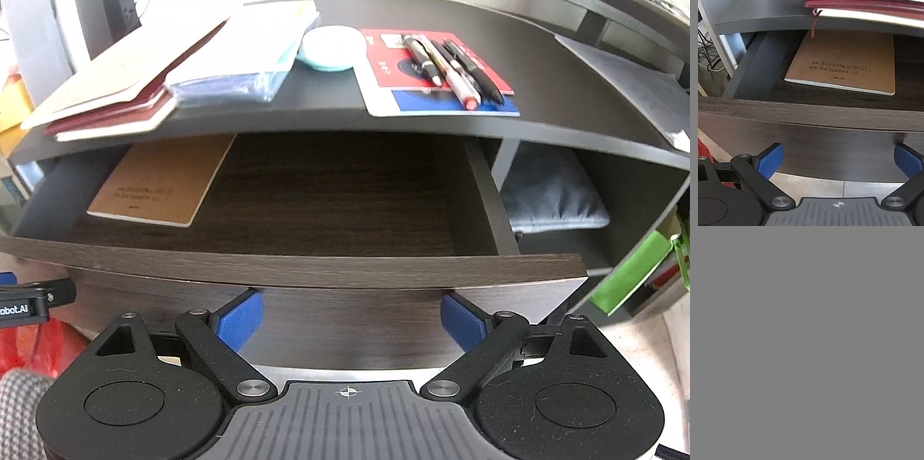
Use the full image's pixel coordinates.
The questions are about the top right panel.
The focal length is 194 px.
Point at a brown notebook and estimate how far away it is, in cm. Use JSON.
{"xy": [845, 61], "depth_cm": 33.1}
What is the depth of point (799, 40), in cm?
36.8
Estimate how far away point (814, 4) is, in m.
0.174
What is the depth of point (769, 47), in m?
0.279
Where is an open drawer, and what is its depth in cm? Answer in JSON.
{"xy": [863, 121], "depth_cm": 12.9}
